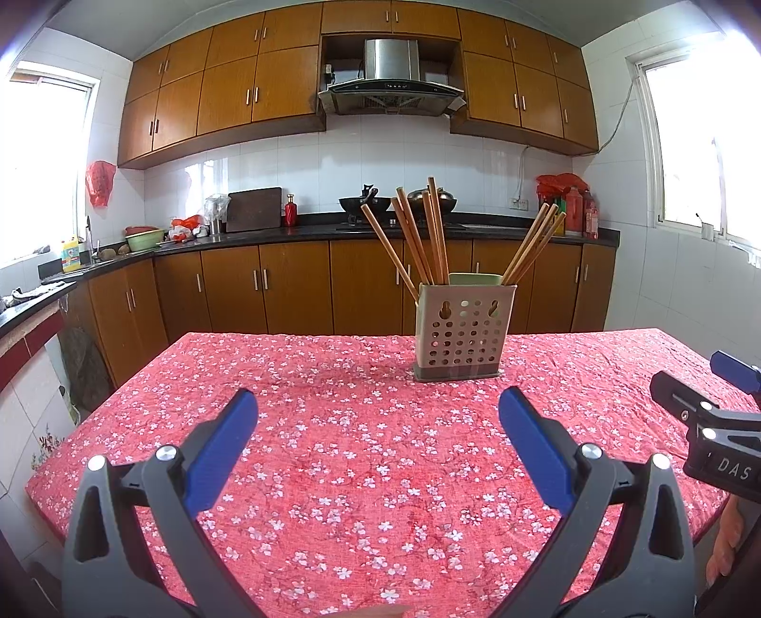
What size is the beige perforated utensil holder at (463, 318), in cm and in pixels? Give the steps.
True size: about 14.6 cm
Opposite edges: (462, 379), (467, 273)
Size in the image = sqrt((467 - 462)^2 + (379 - 273)^2) = 106 px
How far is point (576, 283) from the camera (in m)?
1.51
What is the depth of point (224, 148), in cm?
163.9
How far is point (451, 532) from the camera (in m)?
0.17
